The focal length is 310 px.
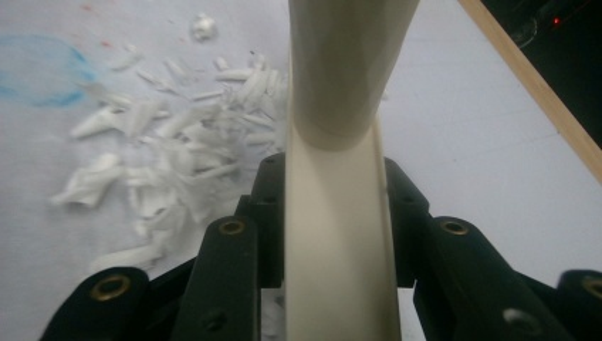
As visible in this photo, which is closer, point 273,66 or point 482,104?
point 273,66

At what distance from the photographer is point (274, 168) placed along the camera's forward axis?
99 millimetres

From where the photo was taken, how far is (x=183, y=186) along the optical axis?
0.145 metres

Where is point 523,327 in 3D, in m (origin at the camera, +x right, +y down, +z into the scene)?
(0.034, 0.024, 0.047)

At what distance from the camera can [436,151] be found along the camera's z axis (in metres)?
0.220

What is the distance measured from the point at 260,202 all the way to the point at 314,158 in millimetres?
21

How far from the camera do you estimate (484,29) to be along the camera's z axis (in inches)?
14.93

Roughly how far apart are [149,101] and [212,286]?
0.136m

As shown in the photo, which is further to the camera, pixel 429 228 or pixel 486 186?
pixel 486 186

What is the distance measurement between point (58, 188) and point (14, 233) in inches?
0.86

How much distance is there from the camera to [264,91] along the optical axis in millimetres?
191

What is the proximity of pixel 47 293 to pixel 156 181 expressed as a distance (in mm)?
57

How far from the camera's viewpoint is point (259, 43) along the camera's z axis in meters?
0.211

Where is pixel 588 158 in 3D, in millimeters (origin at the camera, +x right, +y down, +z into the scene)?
(302, -12, 321)

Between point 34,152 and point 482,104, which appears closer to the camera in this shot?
point 34,152

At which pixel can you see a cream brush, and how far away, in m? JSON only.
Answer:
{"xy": [338, 235], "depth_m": 0.078}

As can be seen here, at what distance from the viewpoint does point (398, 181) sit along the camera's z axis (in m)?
0.091

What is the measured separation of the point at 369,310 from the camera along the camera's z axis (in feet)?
0.229
